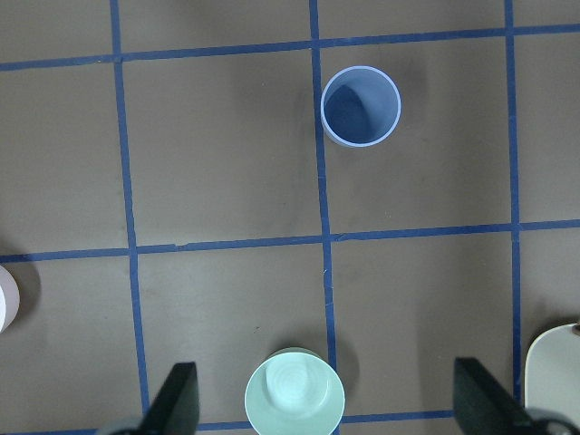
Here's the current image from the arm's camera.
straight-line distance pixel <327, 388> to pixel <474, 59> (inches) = 17.7
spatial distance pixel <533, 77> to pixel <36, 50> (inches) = 24.0
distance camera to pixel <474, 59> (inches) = 20.1
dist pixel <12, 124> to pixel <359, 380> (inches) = 21.5
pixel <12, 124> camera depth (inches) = 20.6
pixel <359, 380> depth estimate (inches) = 21.4
